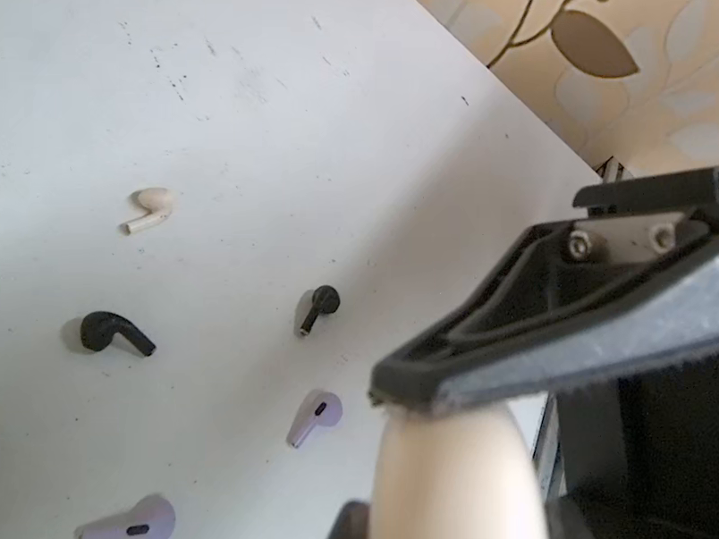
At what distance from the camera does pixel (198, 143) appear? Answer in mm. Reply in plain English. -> The z-distance from the camera to pixel (198, 143) is 391mm.
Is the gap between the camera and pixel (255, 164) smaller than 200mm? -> No
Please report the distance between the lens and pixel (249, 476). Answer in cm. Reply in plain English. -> Pixel (249, 476) has a depth from the camera of 31cm.
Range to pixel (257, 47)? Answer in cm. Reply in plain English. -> Pixel (257, 47) has a depth from the camera of 46cm.
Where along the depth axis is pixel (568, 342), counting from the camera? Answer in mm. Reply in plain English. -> Looking through the camera, pixel (568, 342) is about 87mm away.
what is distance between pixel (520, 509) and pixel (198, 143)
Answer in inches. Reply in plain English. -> The actual distance between pixel (520, 509) and pixel (198, 143) is close to 14in.
